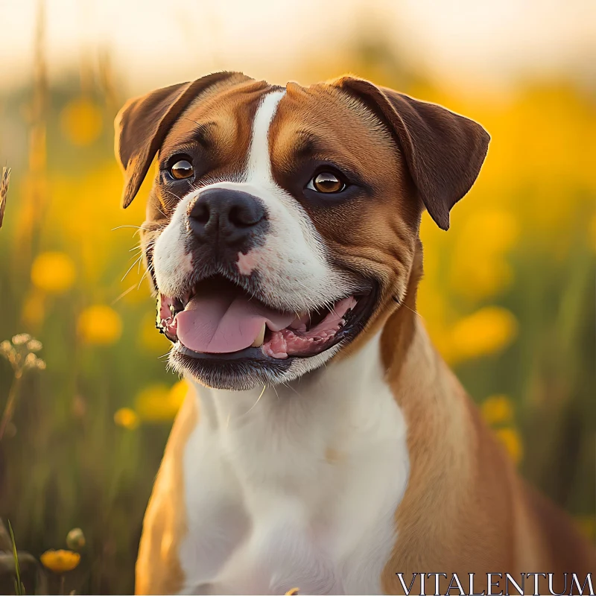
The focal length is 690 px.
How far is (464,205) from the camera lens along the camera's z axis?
9.95ft

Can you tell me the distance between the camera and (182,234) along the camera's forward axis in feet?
5.95

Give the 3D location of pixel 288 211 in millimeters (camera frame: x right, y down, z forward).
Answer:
(-25, -234, 1847)

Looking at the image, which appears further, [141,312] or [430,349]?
[141,312]

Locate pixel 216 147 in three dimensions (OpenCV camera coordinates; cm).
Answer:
(-23, -43, 197)

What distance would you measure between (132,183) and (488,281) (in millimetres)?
1666

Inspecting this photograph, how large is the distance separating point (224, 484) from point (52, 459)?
1.00 meters

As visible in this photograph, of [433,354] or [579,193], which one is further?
[579,193]

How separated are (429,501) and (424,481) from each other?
0.20 ft

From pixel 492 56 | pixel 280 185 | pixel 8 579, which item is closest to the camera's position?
pixel 280 185

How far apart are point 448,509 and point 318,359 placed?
2.04 ft

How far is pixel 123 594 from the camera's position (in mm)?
2582

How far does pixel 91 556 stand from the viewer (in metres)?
2.61

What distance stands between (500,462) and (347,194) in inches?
42.9

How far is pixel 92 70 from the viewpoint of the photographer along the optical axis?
110 inches

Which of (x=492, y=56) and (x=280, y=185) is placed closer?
(x=280, y=185)

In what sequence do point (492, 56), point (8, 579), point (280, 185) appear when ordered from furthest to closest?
point (492, 56)
point (8, 579)
point (280, 185)

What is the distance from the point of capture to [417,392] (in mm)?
2090

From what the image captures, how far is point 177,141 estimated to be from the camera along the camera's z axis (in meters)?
2.04

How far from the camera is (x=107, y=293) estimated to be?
9.47ft

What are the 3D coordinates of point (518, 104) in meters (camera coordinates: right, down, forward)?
(0.96, -0.85, 3.00)

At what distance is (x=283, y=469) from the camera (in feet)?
6.68

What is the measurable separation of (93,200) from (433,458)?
69.9 inches
